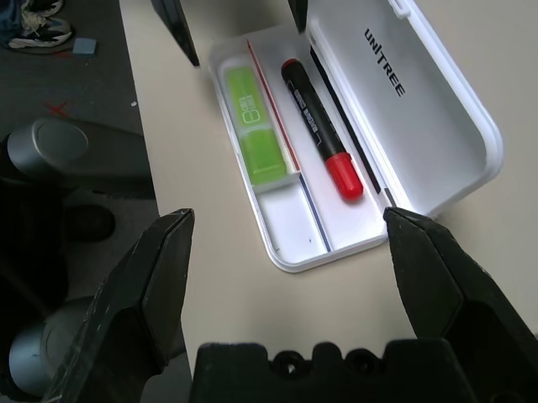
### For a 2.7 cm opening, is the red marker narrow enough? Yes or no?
yes

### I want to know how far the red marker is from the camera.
~23.2 cm

